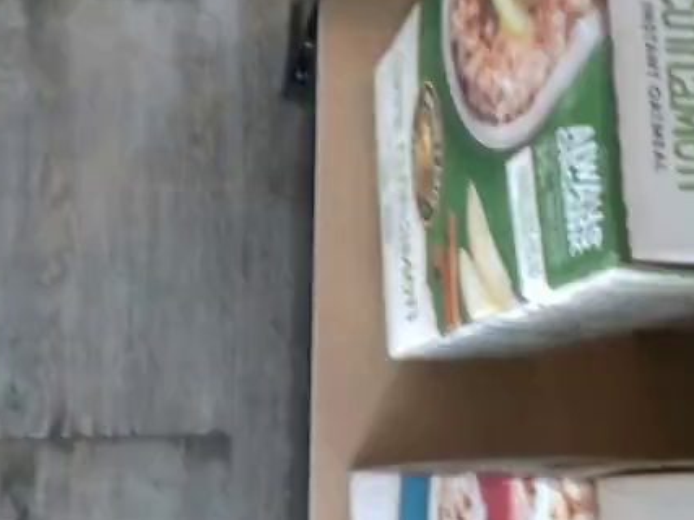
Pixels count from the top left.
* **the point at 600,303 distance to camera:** 0.25 metres
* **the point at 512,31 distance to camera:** 0.26 metres
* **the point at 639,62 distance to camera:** 0.22 metres
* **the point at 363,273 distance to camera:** 0.41 metres
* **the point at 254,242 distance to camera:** 0.49 metres
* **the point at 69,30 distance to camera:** 0.49 metres
